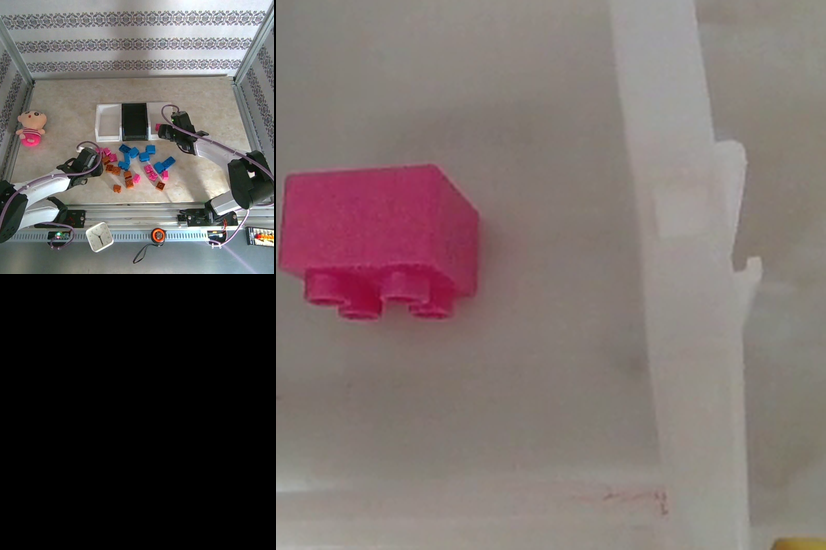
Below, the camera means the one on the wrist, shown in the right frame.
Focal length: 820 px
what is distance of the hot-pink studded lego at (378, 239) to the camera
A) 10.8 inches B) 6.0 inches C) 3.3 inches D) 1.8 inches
B
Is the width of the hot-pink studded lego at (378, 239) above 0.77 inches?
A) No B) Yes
B
